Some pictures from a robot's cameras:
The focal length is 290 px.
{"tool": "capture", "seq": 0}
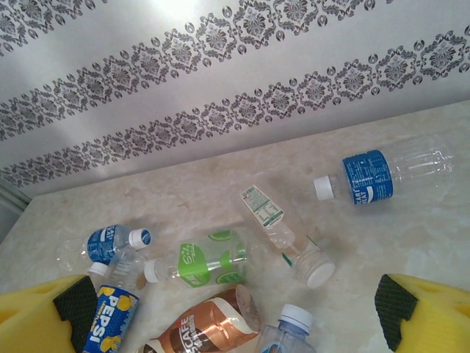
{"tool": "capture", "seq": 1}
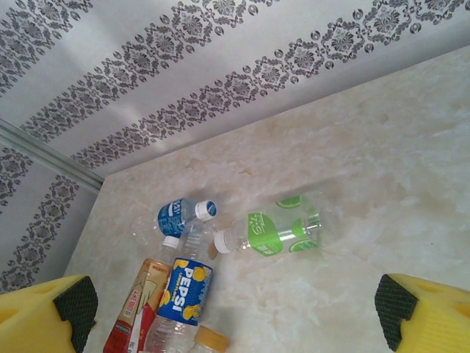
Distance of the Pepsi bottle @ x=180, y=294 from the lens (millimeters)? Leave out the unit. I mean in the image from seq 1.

373

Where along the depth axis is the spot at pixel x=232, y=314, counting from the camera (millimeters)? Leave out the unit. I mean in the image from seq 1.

377

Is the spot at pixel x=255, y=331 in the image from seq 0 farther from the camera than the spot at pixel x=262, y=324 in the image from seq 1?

no

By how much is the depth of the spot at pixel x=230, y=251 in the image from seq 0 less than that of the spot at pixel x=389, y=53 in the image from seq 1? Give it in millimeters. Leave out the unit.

71

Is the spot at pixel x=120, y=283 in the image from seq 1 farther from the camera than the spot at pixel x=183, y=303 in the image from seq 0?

yes

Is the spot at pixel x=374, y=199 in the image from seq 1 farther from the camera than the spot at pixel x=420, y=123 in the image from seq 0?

no

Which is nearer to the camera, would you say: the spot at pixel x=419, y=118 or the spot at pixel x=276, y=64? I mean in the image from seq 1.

spot at pixel x=419, y=118

